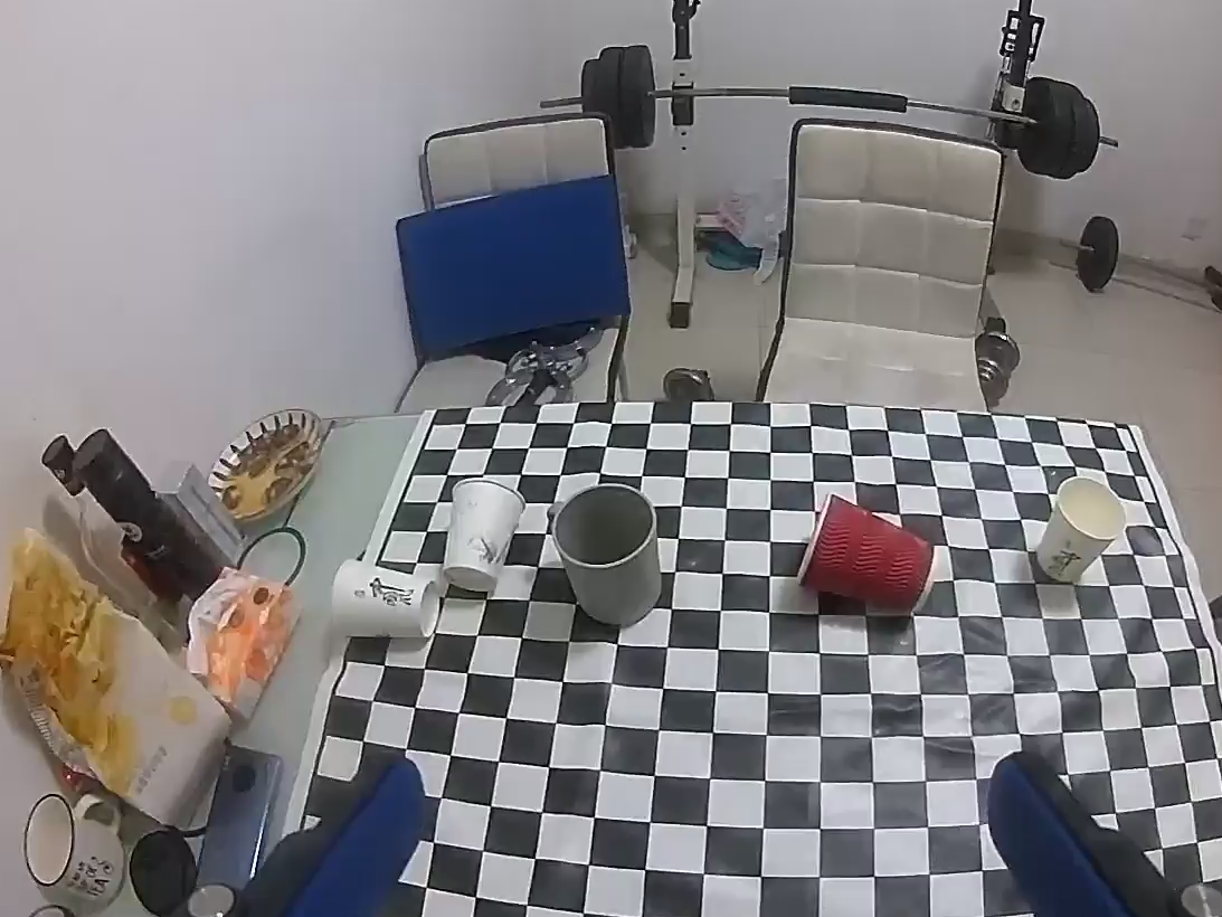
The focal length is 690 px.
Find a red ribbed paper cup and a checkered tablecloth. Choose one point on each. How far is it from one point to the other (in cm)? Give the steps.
Red ribbed paper cup: at (867, 560), depth ~ 58.4 cm
Checkered tablecloth: at (755, 803), depth ~ 53.5 cm
Difference across the image ~ 22.1 cm
Depth difference = 58.4 - 53.5 = 4.9 cm
Total distance = sqrt(difference across the image**2 + depth difference**2) = sqrt(22.1**2 + 4.9**2) = 22.6 cm
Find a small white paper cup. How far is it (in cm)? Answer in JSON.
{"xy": [382, 597], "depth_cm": 58.8}
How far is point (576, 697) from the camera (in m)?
0.594
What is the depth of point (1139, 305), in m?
2.234
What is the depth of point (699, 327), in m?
2.094
